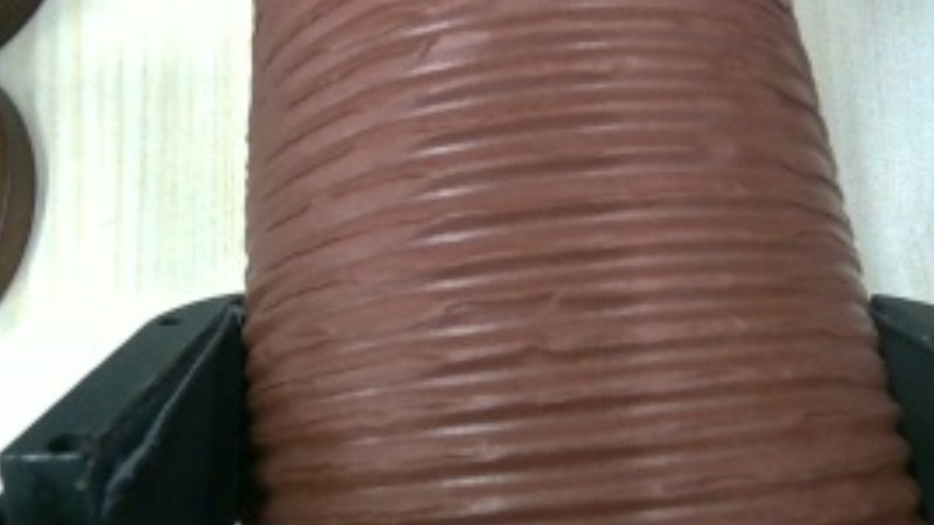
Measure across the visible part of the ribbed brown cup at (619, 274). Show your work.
Real size ≈ 6.5 cm
Edges: (250, 274), (858, 274)
Apparent size = 858 - 250 = 608 px
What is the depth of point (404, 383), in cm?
6.6
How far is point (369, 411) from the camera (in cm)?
6.7
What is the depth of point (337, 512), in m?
0.067
